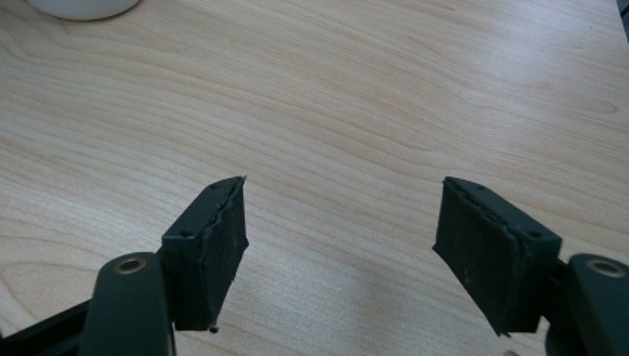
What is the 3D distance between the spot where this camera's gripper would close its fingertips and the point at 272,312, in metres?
0.049

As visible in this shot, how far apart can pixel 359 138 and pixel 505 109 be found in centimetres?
9.7

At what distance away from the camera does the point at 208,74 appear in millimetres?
182

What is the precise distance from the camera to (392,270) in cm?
13.0

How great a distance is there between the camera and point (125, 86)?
17.1 centimetres

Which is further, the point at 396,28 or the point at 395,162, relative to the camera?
the point at 396,28

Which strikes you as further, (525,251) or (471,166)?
(471,166)

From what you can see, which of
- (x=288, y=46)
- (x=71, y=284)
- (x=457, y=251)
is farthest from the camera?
(x=288, y=46)

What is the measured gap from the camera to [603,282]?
0.057m

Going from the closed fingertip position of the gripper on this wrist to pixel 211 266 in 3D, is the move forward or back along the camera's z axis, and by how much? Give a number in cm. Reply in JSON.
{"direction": "back", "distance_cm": 4.3}

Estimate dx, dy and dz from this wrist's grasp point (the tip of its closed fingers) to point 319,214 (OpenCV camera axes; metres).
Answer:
(-0.006, 0.009, 0.029)

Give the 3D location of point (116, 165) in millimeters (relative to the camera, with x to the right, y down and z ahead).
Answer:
(-89, -5, 144)

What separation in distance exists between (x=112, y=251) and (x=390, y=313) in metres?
0.109

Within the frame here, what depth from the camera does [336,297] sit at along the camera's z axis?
12.2 cm

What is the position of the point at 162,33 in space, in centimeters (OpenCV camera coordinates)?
(-9.4, -8.9, 19.8)

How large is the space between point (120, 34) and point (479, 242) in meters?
0.220

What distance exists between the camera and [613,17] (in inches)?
10.62

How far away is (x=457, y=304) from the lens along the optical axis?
12.5 cm

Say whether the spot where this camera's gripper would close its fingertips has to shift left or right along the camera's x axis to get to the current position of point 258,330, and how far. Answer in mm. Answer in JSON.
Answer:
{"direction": "left", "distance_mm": 28}

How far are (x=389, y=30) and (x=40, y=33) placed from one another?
0.216 metres

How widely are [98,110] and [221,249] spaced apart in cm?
12.9

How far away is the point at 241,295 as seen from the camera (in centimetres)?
11.9

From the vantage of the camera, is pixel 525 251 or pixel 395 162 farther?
pixel 395 162

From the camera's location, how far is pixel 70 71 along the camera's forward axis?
17.2 cm

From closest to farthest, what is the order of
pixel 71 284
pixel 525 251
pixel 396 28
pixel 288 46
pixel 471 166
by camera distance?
1. pixel 525 251
2. pixel 71 284
3. pixel 471 166
4. pixel 288 46
5. pixel 396 28

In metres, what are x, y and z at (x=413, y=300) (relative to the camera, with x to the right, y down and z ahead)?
(0.038, 0.048, 0.125)

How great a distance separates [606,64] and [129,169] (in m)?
0.314
